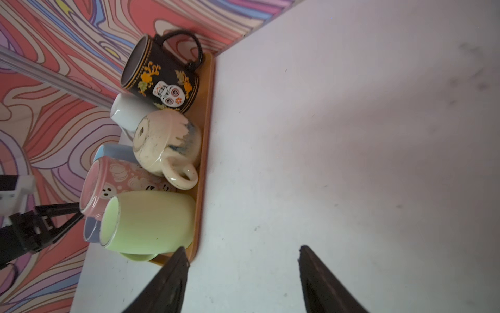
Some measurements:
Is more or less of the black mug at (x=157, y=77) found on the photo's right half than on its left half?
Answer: Less
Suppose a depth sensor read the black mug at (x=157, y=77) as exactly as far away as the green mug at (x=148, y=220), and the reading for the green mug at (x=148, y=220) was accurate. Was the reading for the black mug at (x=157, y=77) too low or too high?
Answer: Too low
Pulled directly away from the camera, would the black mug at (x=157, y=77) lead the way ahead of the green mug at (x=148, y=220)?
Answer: Yes
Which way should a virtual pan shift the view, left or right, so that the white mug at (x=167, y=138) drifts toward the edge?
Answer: Right
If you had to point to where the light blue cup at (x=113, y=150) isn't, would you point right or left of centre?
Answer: Right
